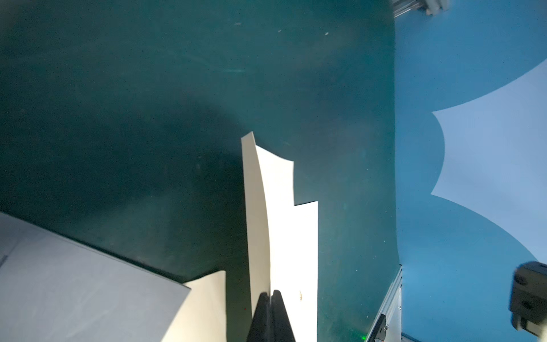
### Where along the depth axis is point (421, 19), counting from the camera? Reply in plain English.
Measured from the camera, point (421, 19) is 45.4 cm away.

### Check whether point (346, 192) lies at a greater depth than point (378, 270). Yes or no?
No.

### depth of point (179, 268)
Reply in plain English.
The camera's distance to point (179, 268) comes out to 14.4 cm.

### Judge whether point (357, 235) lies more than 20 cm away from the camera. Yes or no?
Yes.

